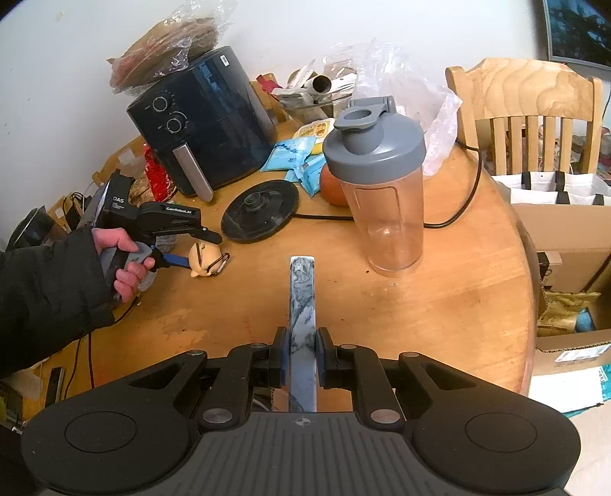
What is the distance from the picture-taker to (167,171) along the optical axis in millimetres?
590

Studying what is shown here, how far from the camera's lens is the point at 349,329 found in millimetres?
316

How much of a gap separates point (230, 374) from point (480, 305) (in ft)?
0.965

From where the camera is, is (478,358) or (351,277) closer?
(478,358)

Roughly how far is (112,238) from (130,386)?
301 millimetres

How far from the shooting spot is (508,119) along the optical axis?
0.405 metres

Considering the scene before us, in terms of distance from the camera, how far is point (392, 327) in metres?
0.299

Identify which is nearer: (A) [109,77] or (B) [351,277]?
(B) [351,277]

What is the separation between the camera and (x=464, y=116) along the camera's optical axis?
396mm

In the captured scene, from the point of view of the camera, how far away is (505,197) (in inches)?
13.64

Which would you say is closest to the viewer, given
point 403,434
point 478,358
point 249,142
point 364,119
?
point 403,434

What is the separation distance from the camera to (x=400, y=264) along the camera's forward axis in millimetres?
313

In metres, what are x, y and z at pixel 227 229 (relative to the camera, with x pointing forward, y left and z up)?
(0.490, 0.131, 0.065)

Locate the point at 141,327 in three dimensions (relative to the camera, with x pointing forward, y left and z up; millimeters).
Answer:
(445, 284, -108)

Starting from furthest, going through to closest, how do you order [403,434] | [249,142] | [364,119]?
[249,142] > [364,119] > [403,434]

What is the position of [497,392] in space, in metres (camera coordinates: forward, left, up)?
(0.059, -0.053, -0.034)

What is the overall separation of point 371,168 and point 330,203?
247mm

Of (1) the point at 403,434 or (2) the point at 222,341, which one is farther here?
(2) the point at 222,341

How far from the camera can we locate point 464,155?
424 mm

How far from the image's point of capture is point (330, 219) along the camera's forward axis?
433 mm

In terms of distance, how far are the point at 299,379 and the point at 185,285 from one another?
400 millimetres

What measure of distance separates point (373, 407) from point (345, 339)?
25.7 cm

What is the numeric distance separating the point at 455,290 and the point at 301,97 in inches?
17.39
